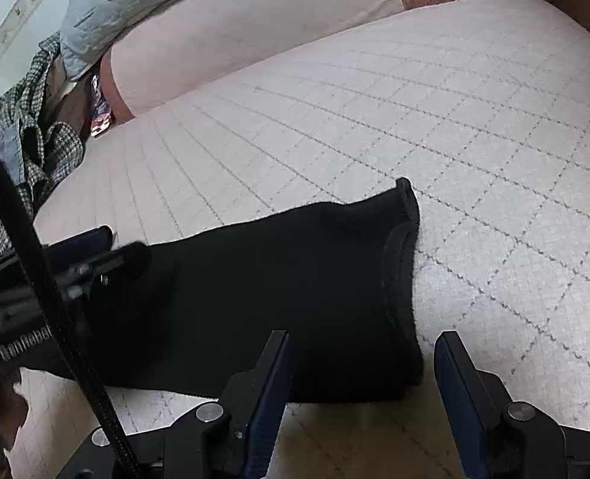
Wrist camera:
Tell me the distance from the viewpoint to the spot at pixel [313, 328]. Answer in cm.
17.2 centimeters
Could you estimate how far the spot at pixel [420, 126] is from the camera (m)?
0.255 meters
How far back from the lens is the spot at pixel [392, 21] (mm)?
454 millimeters
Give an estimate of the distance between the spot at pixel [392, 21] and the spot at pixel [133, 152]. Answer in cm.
44.2 centimeters
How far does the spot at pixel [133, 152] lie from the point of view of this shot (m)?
0.542 meters
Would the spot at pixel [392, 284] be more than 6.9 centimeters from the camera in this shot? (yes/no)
yes
